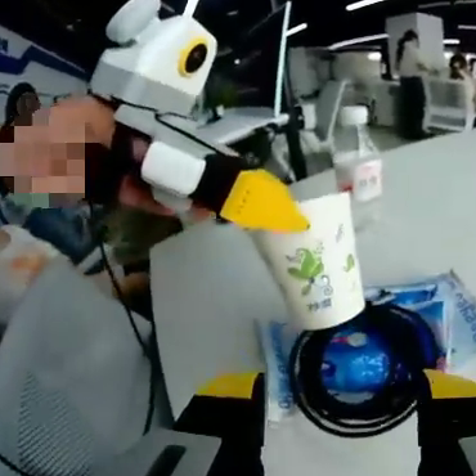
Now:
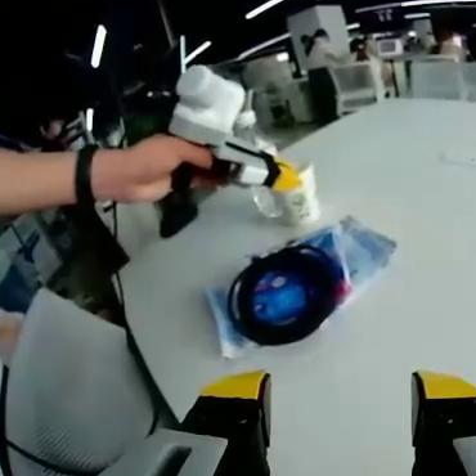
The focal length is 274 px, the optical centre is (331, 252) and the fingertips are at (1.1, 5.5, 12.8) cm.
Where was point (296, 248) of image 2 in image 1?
[387, 306]
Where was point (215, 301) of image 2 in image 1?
[269, 341]
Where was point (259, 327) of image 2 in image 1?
[322, 398]
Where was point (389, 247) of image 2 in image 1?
out of view
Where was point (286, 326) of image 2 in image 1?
[358, 405]
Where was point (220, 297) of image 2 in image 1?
[276, 337]
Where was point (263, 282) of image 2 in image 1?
[336, 336]
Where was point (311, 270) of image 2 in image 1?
[402, 339]
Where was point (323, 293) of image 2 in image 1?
[413, 372]
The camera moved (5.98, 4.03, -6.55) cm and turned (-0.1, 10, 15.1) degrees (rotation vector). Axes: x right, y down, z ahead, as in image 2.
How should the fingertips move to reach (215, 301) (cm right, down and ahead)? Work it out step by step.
Match in image 1: (269, 341)
Lens distortion: large, but it mostly cancels out here
Corrected for the turn = (269, 341) rotated by (0.1, -10, -15.1) degrees = (244, 365)
Parallax in y = 365 − 301 = 64 px
Pixels from centre = 365 − 252 = 113 px
Depth = (focal length × move down − pixels from centre × move ahead) ÷ parallax = (274 × 4.03 − 113 × (-6.55)) ÷ 64 = (1104.22 − (-740.15)) ÷ 64 = 1844.37 ÷ 64 = 28.8 cm
Right of the camera ≈ -13.2 cm
Down from the camera ≈ 5.6 cm
From the fingertips = (right, down, depth) − fingertips = (-13.2, 5.6, 28.8) − (1.1, 5.5, 12.8) = (-14.3, 0.1, 16.0) cm
Would the fingertips close on that exact spot? no
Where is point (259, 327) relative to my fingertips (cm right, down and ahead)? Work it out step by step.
Match in image 1: (322, 398)
Lens distortion: too large to triangulate
Estimated depth ≈ 25.1 cm
Right of the camera ≈ -7.0 cm
Down from the camera ≈ 7.3 cm
From the fingertips = (right, down, depth) − fingertips = (-7.0, 7.3, 25.1) − (1.1, 5.5, 12.8) = (-8.1, 1.8, 12.3) cm
Would the fingertips close on that exact spot? no
